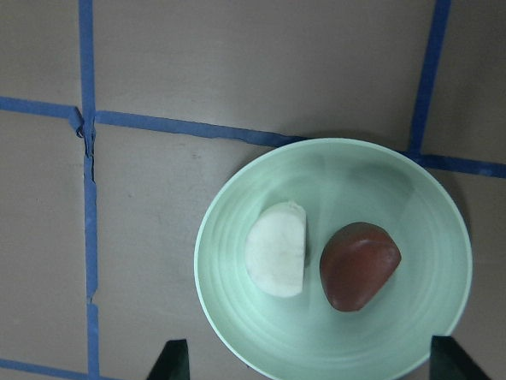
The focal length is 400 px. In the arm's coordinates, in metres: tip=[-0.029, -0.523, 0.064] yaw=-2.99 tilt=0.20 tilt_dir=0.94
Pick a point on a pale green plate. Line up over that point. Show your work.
Pale green plate: pixel (308, 346)
Going straight down, the gripper lands at: (318, 248)
Error right in the picture ≈ -0.006 m
Error up in the picture ≈ -0.074 m
Picture right, in the arm's axes = (cos(yaw), sin(yaw)) = (cos(-2.99), sin(-2.99)) = (-0.989, -0.151)
Picture up, in the arm's axes = (-sin(yaw), cos(yaw)) = (0.151, -0.989)
Move = error right × picture right + error up × picture up = -0.006 × (-0.989, -0.151) + (-0.074) × (0.151, -0.989) = (-0.005, 0.074) m
New position = tip + move = (-0.029, -0.523) + (-0.005, 0.074) = (-0.034, -0.449) m
Distance to move = √((-0.005)² + 0.074²) = 0.074 m
Already lined up (within 0.02 m)? 0.074 ≥ 0.02, so no
